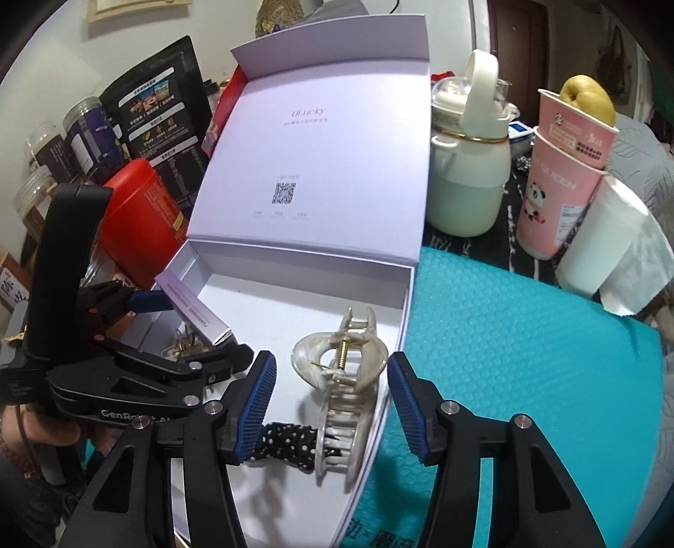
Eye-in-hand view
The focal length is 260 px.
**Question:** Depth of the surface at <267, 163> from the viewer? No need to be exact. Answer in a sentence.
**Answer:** I'd estimate 21 cm.

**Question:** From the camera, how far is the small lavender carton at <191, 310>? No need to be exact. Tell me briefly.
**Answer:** 15 cm or so.

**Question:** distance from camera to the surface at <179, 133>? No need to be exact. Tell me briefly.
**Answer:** 23 cm from the camera.

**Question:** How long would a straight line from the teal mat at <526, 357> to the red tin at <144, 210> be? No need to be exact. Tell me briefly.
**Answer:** roughly 37 cm

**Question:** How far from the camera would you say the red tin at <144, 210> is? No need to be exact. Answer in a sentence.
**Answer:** Its depth is about 20 cm.

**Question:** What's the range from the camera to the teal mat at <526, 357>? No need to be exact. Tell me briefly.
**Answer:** Roughly 16 cm from the viewpoint.

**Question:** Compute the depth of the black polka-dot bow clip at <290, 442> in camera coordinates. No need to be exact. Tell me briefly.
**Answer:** About 14 cm.

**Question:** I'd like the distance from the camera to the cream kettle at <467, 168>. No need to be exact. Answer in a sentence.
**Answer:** Its depth is about 18 cm.

